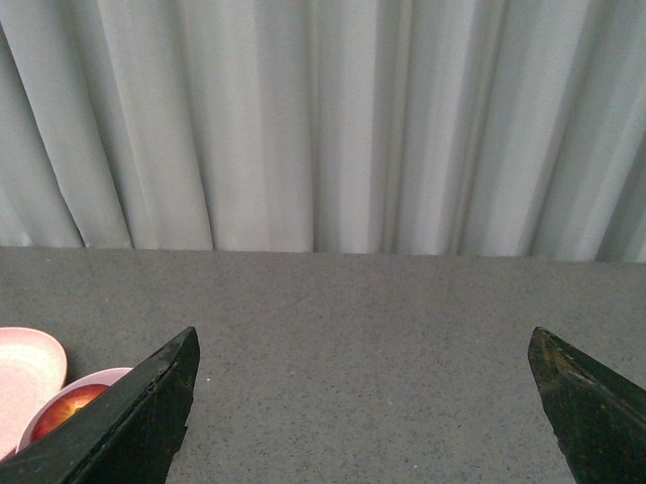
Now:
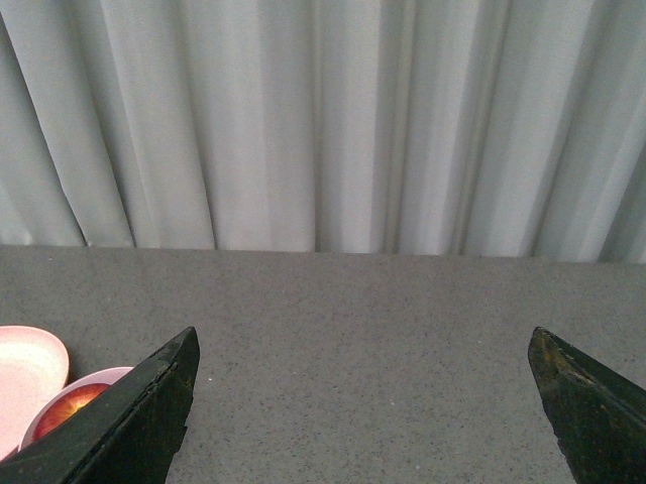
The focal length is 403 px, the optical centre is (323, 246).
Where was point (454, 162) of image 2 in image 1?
[451, 162]
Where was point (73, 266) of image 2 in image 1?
[71, 267]
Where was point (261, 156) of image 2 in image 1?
[259, 157]
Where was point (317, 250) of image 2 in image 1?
[315, 250]
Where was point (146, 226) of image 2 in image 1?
[144, 227]
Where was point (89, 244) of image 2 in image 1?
[87, 245]
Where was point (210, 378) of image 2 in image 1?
[208, 379]
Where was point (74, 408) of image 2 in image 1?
[72, 409]
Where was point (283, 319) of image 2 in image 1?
[281, 319]
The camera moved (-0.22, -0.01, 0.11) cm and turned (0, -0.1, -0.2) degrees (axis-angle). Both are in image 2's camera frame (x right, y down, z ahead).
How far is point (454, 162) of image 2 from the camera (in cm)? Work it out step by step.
In image 1: (451, 162)
Lens distortion: small
With the camera's turn undone = (451, 162) rotated by (0, 0.1, 0.2) degrees = (452, 162)
Shift in x = 452 − 454 = -2 px, too small to triangulate
Depth by eye ≈ 62.1 cm
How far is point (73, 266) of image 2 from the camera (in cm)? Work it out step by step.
In image 1: (71, 267)
Lens distortion: small
With the camera's turn undone = (71, 267) rotated by (0, 0.1, 0.2) degrees = (72, 266)
Shift in x = 72 − 73 = -1 px, too small to triangulate
Depth by eye ≈ 65.7 cm
